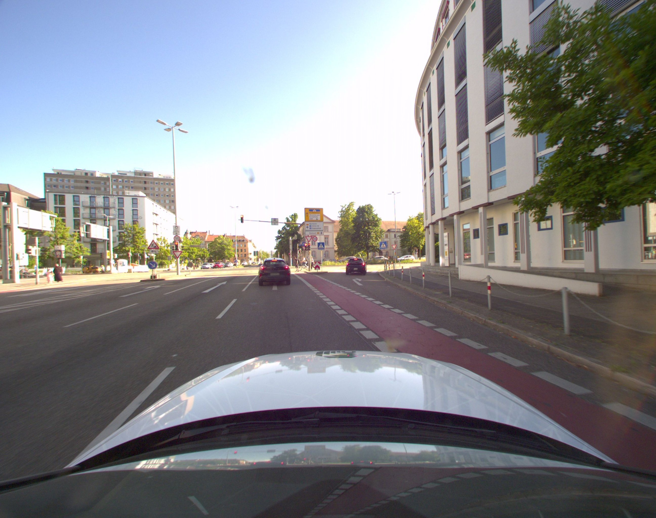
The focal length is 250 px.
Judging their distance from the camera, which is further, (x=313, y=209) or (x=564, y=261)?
(x=313, y=209)

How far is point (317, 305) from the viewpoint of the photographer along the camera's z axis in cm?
786

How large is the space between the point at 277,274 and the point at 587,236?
13.4 m

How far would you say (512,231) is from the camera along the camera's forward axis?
44.5ft

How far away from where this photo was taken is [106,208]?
193ft

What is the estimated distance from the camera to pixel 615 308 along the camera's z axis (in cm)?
599

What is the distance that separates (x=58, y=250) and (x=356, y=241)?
62238 millimetres

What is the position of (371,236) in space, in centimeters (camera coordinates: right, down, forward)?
(1063, -559, 6680)

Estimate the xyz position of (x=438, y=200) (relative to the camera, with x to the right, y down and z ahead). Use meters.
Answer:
(8.07, -4.29, 18.73)

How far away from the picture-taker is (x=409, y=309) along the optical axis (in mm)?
7210

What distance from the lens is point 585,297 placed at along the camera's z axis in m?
7.32

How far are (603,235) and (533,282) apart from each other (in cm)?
368

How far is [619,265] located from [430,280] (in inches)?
294

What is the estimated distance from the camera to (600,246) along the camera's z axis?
997cm

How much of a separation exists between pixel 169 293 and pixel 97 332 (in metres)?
6.55

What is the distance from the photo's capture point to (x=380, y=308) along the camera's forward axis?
7.47 m

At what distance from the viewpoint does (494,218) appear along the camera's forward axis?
48.1 feet

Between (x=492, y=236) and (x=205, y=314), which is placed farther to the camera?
(x=492, y=236)

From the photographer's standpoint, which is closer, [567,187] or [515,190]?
[567,187]

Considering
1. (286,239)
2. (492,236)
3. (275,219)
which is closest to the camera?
(492,236)

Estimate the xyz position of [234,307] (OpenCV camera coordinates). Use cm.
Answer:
(-308, 153, 769)

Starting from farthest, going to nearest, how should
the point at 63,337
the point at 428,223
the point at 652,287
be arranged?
the point at 428,223
the point at 652,287
the point at 63,337

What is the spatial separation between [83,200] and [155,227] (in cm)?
1514
